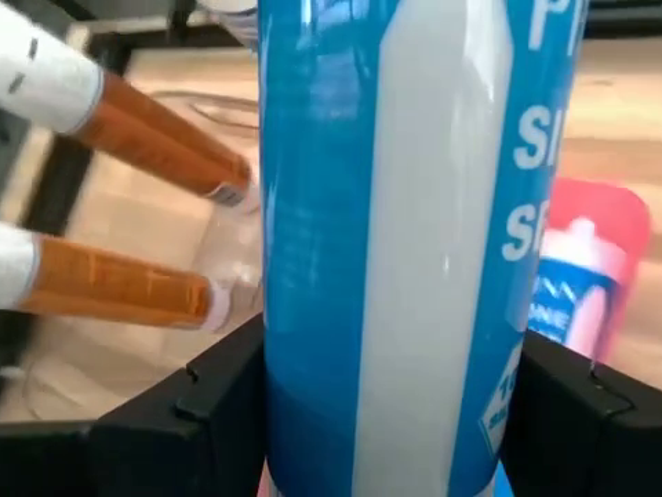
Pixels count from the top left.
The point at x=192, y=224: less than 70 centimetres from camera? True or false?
True.
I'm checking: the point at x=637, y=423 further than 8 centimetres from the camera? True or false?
False.
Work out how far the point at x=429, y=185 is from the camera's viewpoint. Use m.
Looks like 0.060 metres.
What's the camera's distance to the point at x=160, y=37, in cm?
It's about 52.8 centimetres away.
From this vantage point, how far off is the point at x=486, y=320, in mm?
The depth is 67 millimetres.
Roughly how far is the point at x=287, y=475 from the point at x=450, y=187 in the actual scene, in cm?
About 5.8 centimetres, straight-line.
